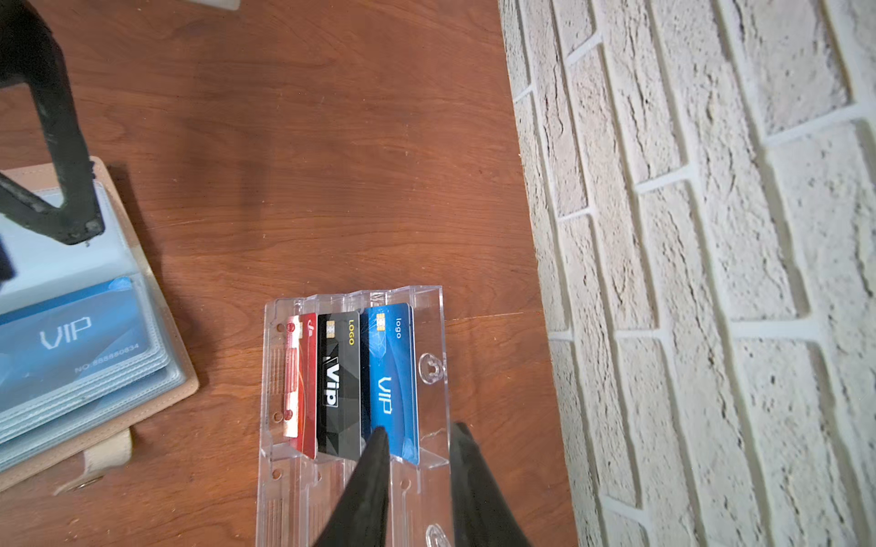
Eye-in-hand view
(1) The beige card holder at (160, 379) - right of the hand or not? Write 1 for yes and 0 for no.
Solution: 0
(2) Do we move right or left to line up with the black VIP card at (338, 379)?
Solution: Left.
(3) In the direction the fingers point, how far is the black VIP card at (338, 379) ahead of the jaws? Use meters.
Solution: Approximately 0.09 m.
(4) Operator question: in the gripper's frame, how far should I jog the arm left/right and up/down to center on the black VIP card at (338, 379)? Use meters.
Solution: Left 0.06 m, down 0.06 m.
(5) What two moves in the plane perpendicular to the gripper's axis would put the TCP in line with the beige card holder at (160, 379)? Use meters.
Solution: Left 0.16 m, down 0.05 m.
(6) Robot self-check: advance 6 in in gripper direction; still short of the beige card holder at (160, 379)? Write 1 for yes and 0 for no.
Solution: 0
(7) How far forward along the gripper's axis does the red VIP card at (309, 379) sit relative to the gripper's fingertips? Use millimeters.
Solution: Approximately 94 mm.
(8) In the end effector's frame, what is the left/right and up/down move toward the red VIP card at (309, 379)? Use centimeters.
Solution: Left 8 cm, down 7 cm.
